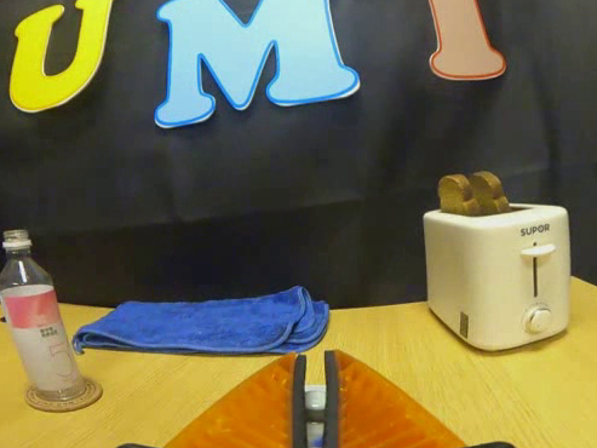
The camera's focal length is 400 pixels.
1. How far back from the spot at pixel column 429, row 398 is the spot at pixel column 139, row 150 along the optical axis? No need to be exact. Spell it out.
Thirty-one centimetres
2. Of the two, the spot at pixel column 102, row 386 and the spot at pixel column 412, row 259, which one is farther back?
The spot at pixel column 412, row 259
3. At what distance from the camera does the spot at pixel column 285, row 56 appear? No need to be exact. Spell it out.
Fifty-eight centimetres
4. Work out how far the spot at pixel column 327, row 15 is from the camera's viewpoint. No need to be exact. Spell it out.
Fifty-seven centimetres
